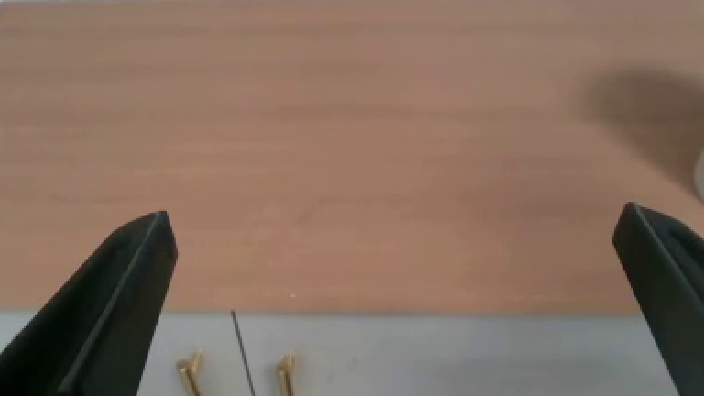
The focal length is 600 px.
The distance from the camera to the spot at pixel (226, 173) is 53.7 cm.
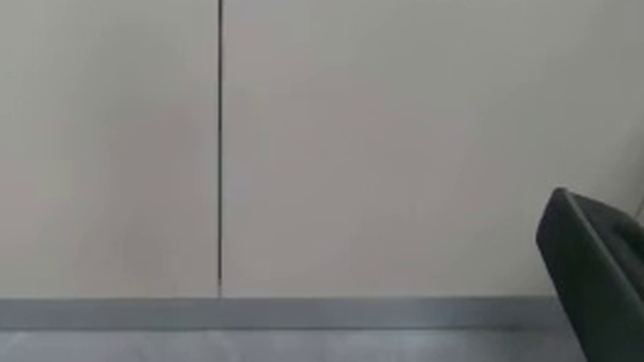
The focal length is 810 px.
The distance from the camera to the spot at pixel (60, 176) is 72.2 cm.
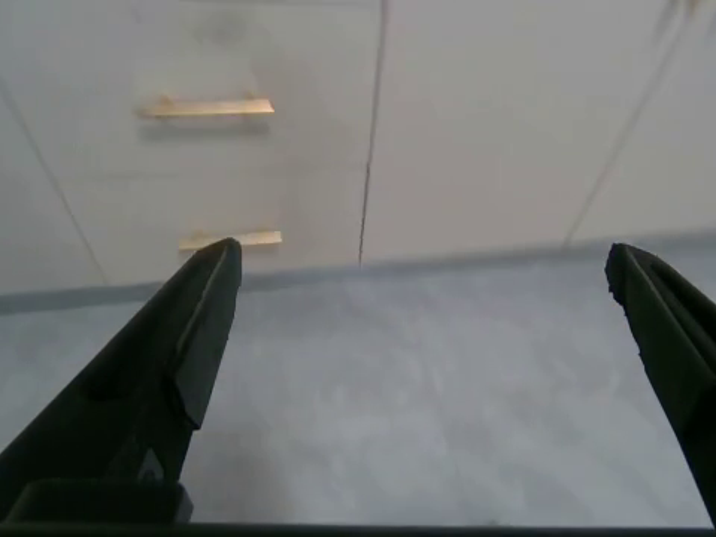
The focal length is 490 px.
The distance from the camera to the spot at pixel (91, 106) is 57.3 cm.
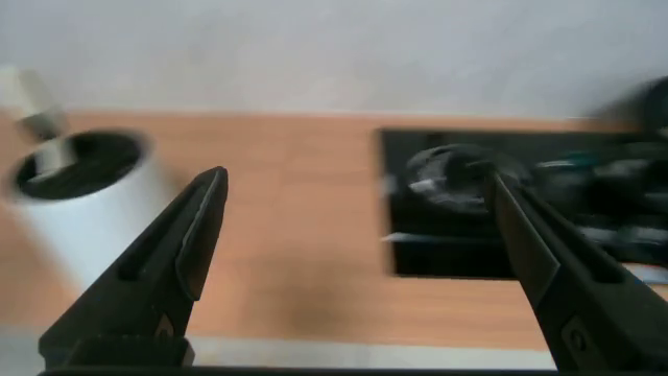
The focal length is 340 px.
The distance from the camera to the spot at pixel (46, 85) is 82.8 cm.
